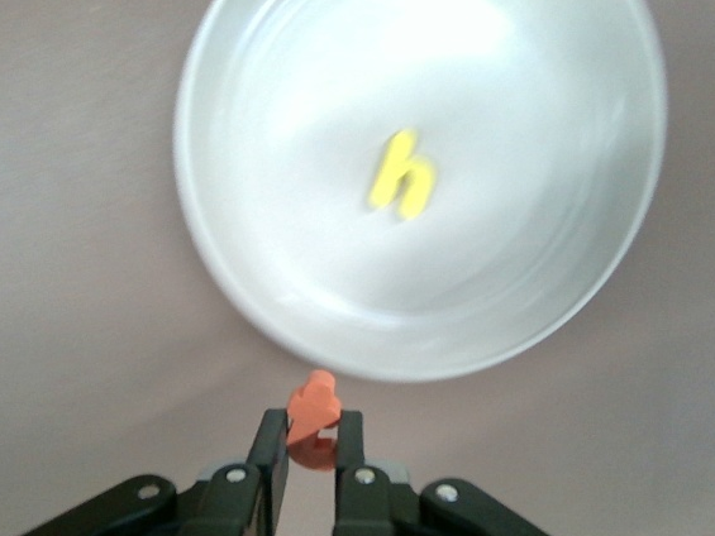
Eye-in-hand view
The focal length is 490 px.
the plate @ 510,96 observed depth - 21.4cm
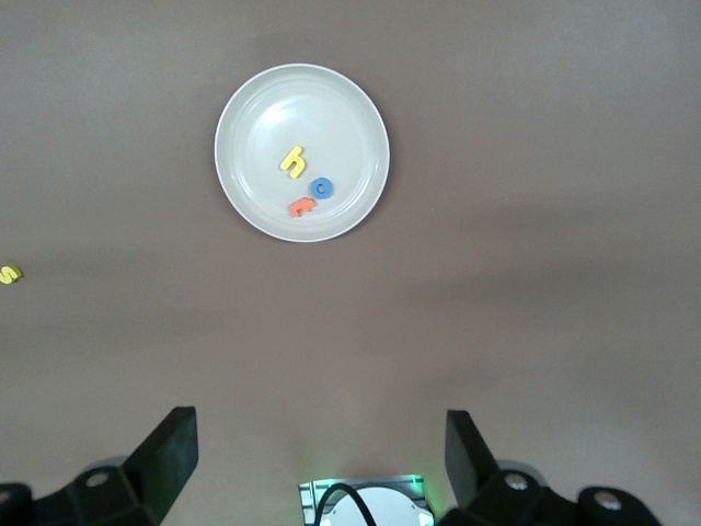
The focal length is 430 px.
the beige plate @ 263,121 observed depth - 48.5cm
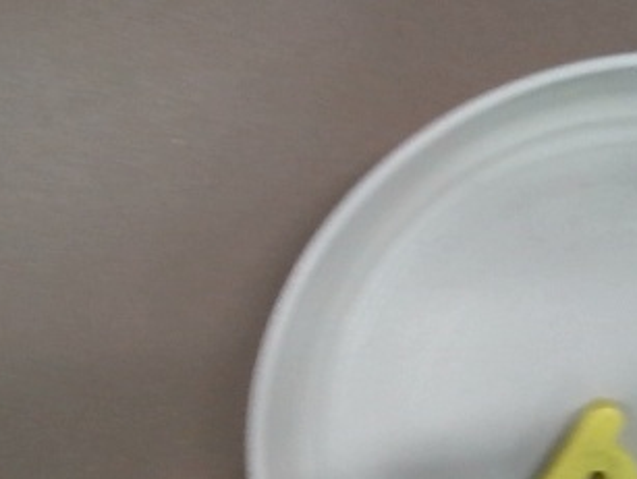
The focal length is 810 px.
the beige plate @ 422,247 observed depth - 20.4cm
